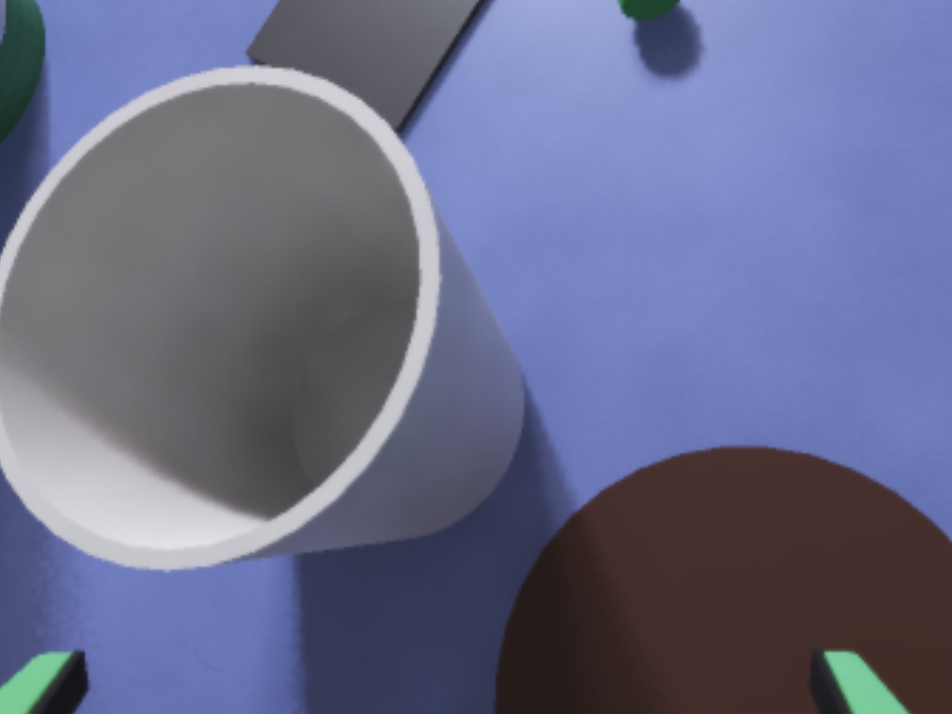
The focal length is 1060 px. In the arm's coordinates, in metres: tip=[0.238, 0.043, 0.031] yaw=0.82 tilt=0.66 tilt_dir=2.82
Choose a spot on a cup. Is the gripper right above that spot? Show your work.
Cup: pixel (242, 335)
Going straight down, the gripper lands at: (562, 663)
Gap right in the picture ~ -0.064 m
Gap up in the picture ~ 0.066 m
Picture right, in the arm's axes = (cos(yaw), sin(yaw)) = (cos(0.82), sin(0.82)) = (0.682, 0.731)
Picture up, in the arm's axes = (-sin(yaw), cos(yaw)) = (-0.731, 0.682)
Move = gap right * picture right + gap up * picture up = -0.064 * (0.682, 0.731) + 0.066 * (-0.731, 0.682) = (-0.092, -0.002) m
New position = tip + move = (0.238, 0.043) + (-0.092, -0.002) = (0.146, 0.041) m
Distance to move = sqrt((-0.092)**2 + (-0.002)**2) = 0.092 m
Lined up (within 0.02 m)? 0.092 >= 0.02, so no
